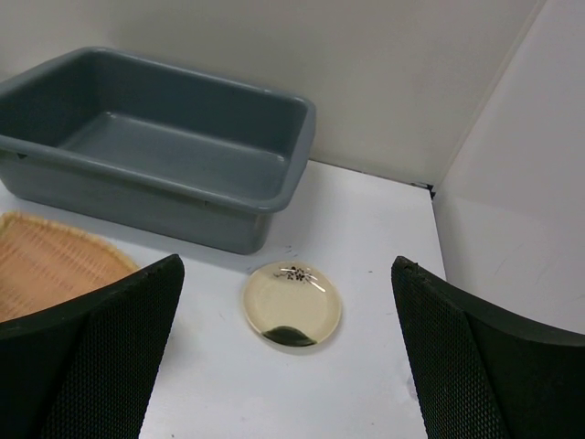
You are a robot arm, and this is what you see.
1. Tell me the distance from the viewpoint to point (439, 355). Tell me briefly.
Point (439, 355) has a depth from the camera of 9.8 centimetres.
2. Does the cream-gold plate at (292, 302) sit beyond the 80 centimetres mark from the camera? Answer yes or no.
No.
3. At what distance from the camera does point (261, 107) appear? Answer in a sentence.
Relative to the camera, point (261, 107) sits at a depth of 76.7 centimetres.
4. need distance the cream-gold plate at (292, 302) to the dark grey bin at (183, 146)
Answer in a sentence.
The cream-gold plate at (292, 302) and the dark grey bin at (183, 146) are 44.4 centimetres apart.
5. How far do you reckon point (558, 142) is from point (439, 355)? Tell me briefly.
The straight-line distance between point (558, 142) and point (439, 355) is 51.5 centimetres.
6. For point (285, 410) and the dark grey bin at (183, 146), whose distance to the camera is larger? Answer in a sentence.
Of point (285, 410) and the dark grey bin at (183, 146), the more distant from the viewpoint is the dark grey bin at (183, 146).
7. Point (261, 107) from point (276, 359), distance? Tell me briefly.
Between point (261, 107) and point (276, 359), the distance is 51.5 centimetres.
8. Seen from the camera, which is farther off, point (558, 142) or point (378, 44)? Answer in a sentence.
Looking at point (558, 142) and point (378, 44), the one further back is point (378, 44).
